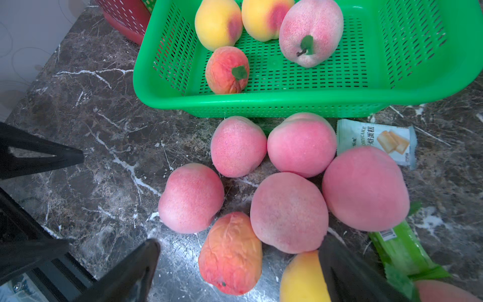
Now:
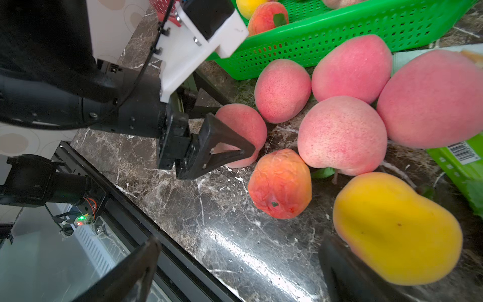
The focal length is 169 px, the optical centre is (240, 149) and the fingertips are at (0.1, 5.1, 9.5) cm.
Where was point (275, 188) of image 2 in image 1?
[224, 274]
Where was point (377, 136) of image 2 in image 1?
[319, 227]
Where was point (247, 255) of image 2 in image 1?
out of view
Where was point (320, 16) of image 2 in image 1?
[273, 96]
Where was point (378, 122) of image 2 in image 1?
[320, 212]
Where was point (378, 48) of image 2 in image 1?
[325, 136]
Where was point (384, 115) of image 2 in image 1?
[326, 196]
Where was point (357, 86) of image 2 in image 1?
[305, 166]
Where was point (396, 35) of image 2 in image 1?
[341, 111]
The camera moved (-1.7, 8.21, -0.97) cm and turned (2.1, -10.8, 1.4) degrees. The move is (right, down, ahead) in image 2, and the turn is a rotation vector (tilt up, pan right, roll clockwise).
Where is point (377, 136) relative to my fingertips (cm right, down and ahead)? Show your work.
Same point in image 1: (319, 227)
Lens distortion: small
Without the rotation = (319, 227) rotated by (-2.1, 10.8, -1.4) degrees = (367, 242)
Shift in y = 242 - 136 = 106 px
Pixels from centre = 242 - 149 = 93 px
Depth = (focal length * move down - pixels from centre * move ahead) / shift = (169 * 8.21 - 93 * (-0.97)) / 106 = (1387.49 - (-90.21)) / 106 = 1477.7 / 106 = 13.9 cm
Right of the camera = (x - centre x) * depth / focal length = (377 - 240) * 13.9 / 169 = 11.3 cm
Down from the camera = (y - centre y) * depth / focal length = (136 - 149) * 13.9 / 169 = -1.1 cm
Offset = (right, down, depth) - fingertips = (11.3, -1.1, 13.9) - (0.1, 5.1, 9.5) = (11.2, -6.2, 4.4) cm
Would the fingertips close on that exact spot? no
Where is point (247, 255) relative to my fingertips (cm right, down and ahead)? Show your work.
Same point in image 1: out of view, so can't triangulate
Estimated depth: about 22.8 cm
Right of the camera: about 0.9 cm
Down from the camera: about 13.3 cm
Offset = (right, down, depth) - fingertips = (0.9, 13.3, 22.8) - (0.1, 5.1, 9.5) = (0.8, 8.2, 13.3) cm
Would the fingertips close on that exact spot? no
